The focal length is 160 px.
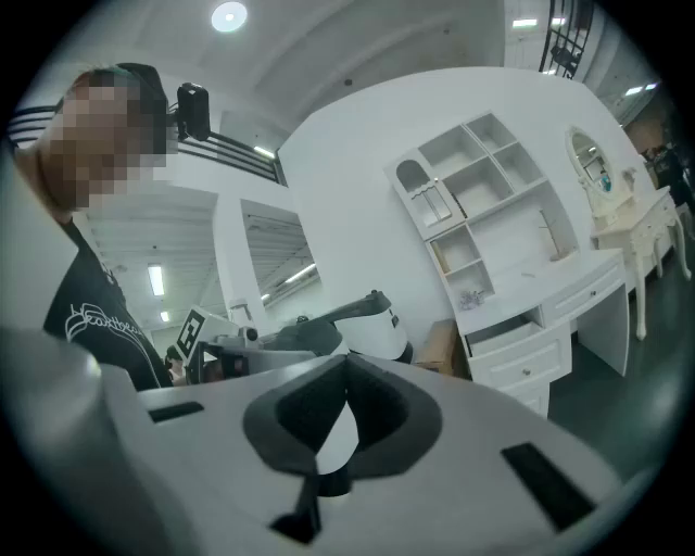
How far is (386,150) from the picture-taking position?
1.300m

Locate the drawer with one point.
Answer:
(515, 330)

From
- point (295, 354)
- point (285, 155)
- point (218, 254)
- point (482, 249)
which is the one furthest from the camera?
point (285, 155)

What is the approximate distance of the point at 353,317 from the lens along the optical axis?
0.930m

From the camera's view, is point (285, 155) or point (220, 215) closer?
point (220, 215)

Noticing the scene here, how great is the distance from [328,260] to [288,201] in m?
0.975

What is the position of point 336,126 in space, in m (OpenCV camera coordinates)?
(-0.138, -1.772, 1.547)

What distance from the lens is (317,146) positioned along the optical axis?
1.722 meters

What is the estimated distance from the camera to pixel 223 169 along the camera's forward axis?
1.254 m

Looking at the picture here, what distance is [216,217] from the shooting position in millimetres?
1168

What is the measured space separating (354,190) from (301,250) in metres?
2.474

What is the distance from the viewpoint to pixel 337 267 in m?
1.728

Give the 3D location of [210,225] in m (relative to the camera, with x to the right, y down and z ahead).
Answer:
(-1.795, -0.661, 1.726)

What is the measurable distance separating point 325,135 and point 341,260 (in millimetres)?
1579

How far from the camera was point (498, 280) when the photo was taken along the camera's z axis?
955 mm

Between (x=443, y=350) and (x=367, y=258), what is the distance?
3.326 feet

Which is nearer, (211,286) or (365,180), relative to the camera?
(365,180)

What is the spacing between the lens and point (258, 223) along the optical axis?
87.14 inches
